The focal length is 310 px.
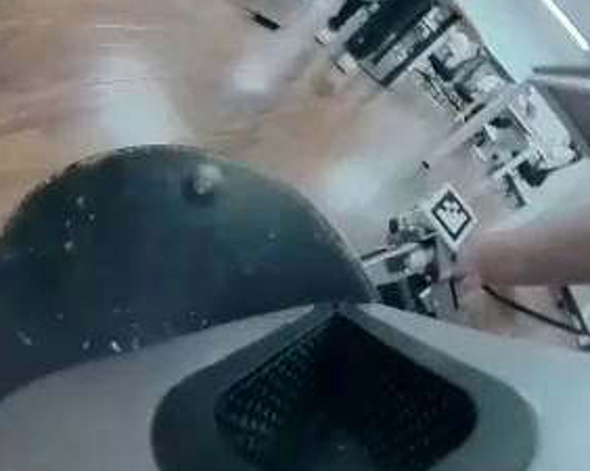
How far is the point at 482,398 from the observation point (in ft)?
0.198

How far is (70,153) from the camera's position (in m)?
0.388

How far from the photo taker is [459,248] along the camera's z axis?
13.57 inches

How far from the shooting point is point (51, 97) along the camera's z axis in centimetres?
39.7
